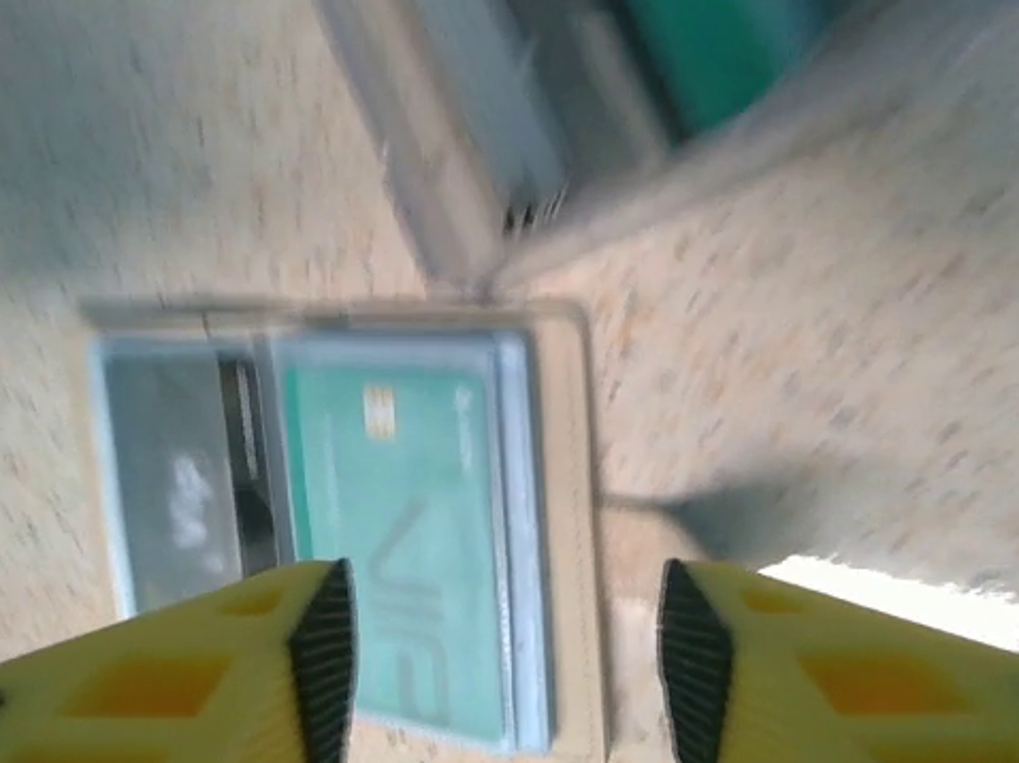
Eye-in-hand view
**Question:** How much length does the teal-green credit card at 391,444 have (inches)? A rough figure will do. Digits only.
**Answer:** 3

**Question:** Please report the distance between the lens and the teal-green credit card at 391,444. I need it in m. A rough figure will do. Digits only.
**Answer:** 0.19

